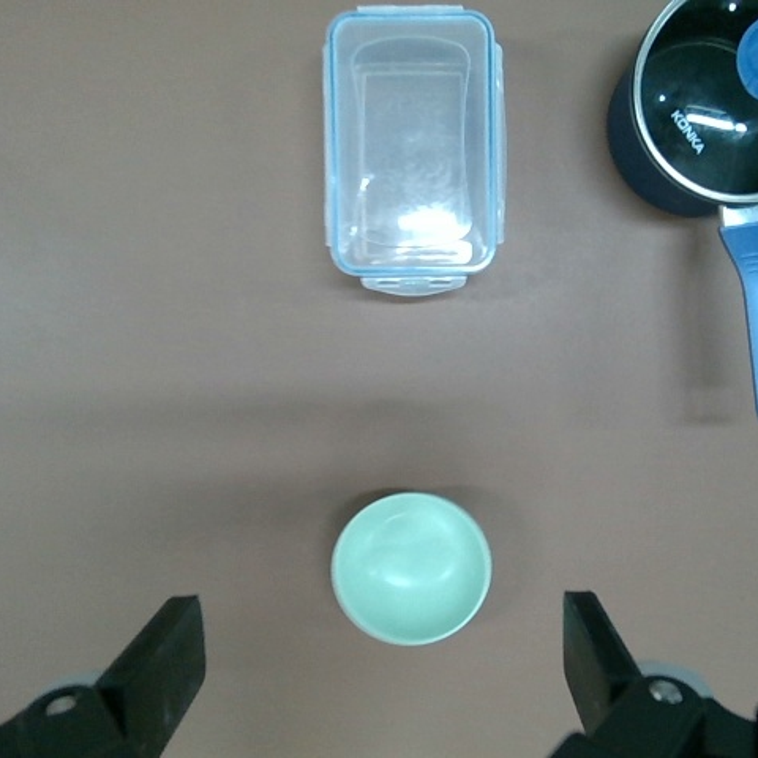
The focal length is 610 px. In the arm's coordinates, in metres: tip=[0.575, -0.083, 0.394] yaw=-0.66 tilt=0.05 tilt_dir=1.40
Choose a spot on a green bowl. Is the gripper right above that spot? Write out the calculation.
Green bowl: pixel (411, 559)
Where the gripper would land: (418, 416)
Offset right in the picture ≈ -0.008 m
Offset up in the picture ≈ -0.134 m
Picture right, in the arm's axes = (cos(yaw), sin(yaw)) = (cos(-0.66), sin(-0.66)) = (0.790, -0.613)
Picture up, in the arm's axes = (-sin(yaw), cos(yaw)) = (0.613, 0.790)
Move = offset right × picture right + offset up × picture up = -0.008 × (0.790, -0.613) + (-0.134) × (0.613, 0.790) = (-0.088, -0.101) m
New position = tip + move = (0.575, -0.083) + (-0.088, -0.101) = (0.487, -0.184) m
Distance to move = √((-0.088)² + (-0.101)²) = 0.134 m
Lined up (within 0.02 m)? 0.134 ≥ 0.02, so no
